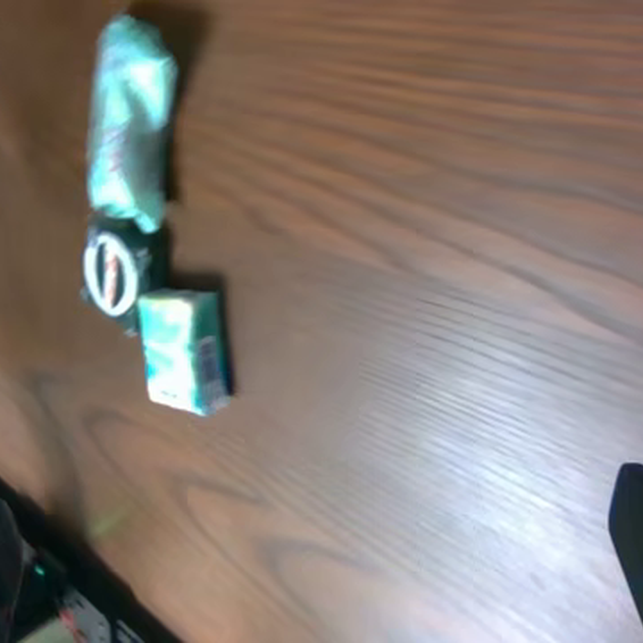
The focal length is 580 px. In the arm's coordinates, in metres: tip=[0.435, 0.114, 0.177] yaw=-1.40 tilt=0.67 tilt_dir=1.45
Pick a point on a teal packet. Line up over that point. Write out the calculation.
Teal packet: pixel (181, 313)
Going straight down, the gripper lands at: (571, 316)
Gap right in the image ≈ -0.212 m
Gap up in the image ≈ -0.026 m
Image right, in the arm's axes = (cos(yaw), sin(yaw)) = (cos(-1.40), sin(-1.40)) = (0.170, -0.985)
Image up, in the arm's axes = (-sin(yaw), cos(yaw)) = (0.985, 0.170)
Move = gap right × image right + gap up × image up = -0.212 × (0.170, -0.985) + (-0.026) × (0.985, 0.170) = (-0.062, 0.204) m
New position = tip + move = (0.435, 0.114) + (-0.062, 0.204) = (0.373, 0.318) m
Length of the move = √((-0.062)² + 0.204²) = 0.213 m
Lined up before the move (within 0.02 m)? 0.213 ≥ 0.02, so no
